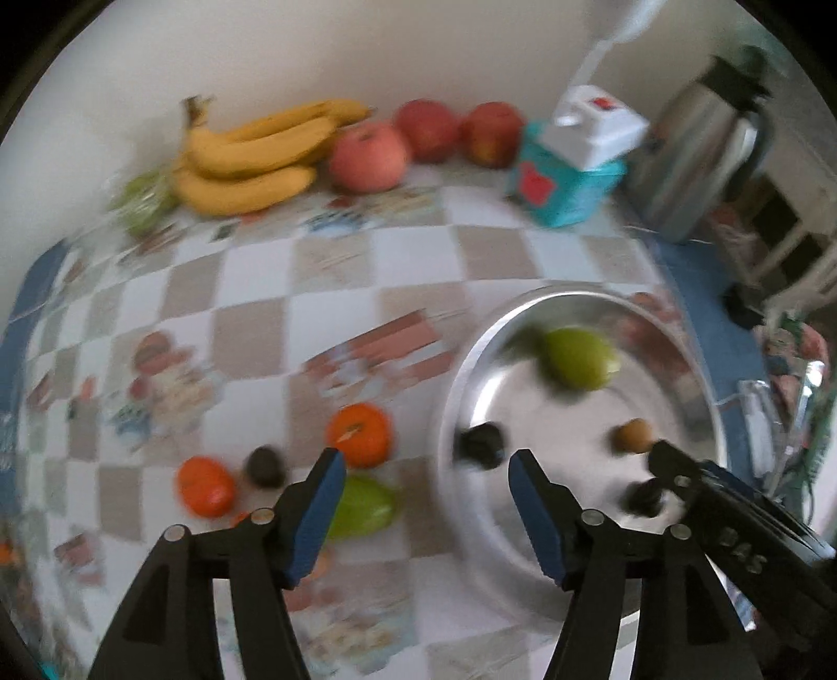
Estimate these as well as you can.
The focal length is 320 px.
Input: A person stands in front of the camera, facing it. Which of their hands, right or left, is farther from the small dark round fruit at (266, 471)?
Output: left
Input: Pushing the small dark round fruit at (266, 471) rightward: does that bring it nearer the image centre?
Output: yes
